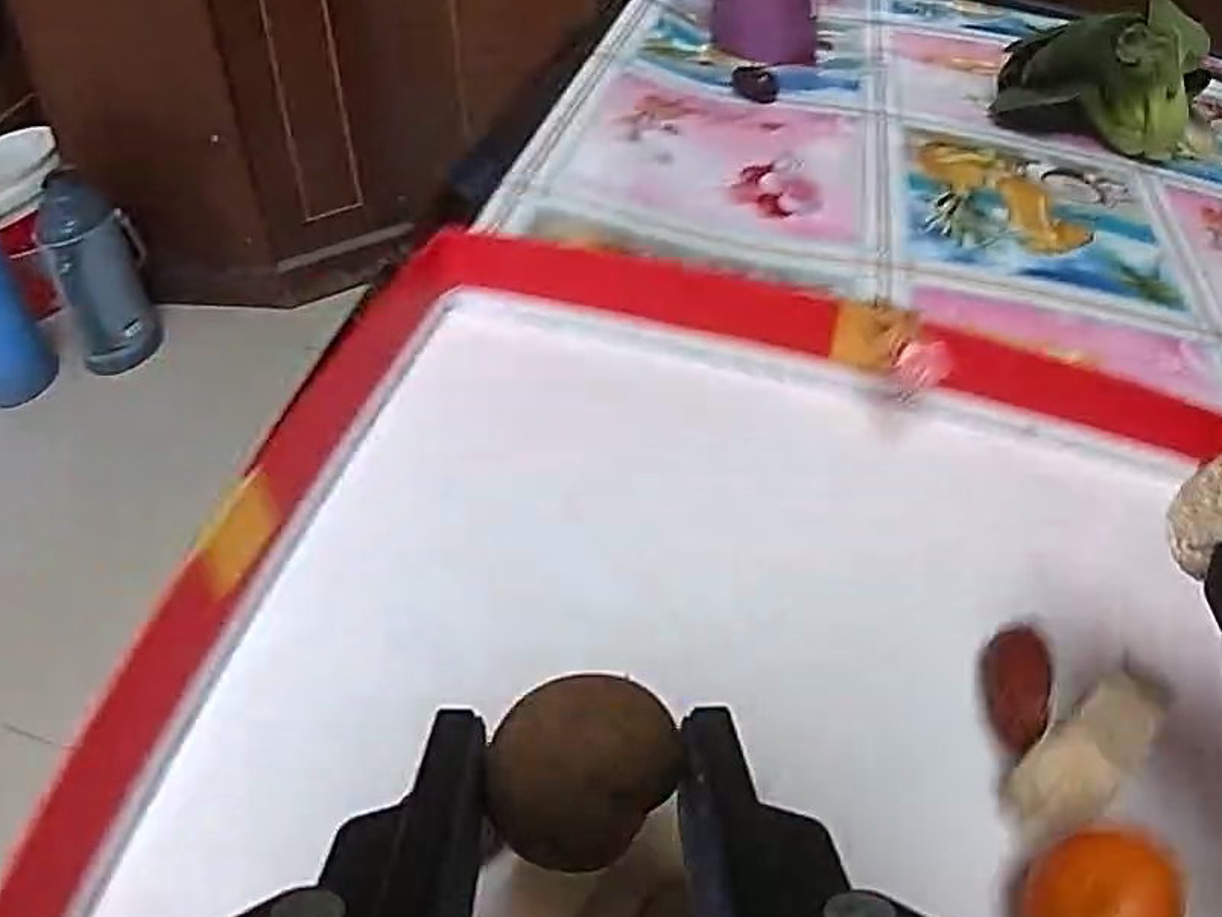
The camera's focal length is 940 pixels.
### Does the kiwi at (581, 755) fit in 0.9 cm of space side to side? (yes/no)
No.

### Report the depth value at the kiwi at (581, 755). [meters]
0.109 m.

